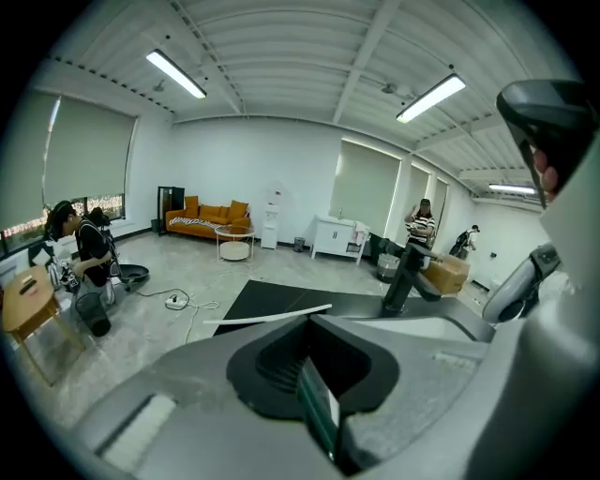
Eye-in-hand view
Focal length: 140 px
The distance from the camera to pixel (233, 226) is 2.2 metres.
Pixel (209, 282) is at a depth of 1.4 metres.
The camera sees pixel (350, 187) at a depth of 2.7 metres.
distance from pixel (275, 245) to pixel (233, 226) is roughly 0.8 metres
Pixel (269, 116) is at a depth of 2.2 metres.
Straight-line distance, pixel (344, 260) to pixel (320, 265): 0.7 metres.
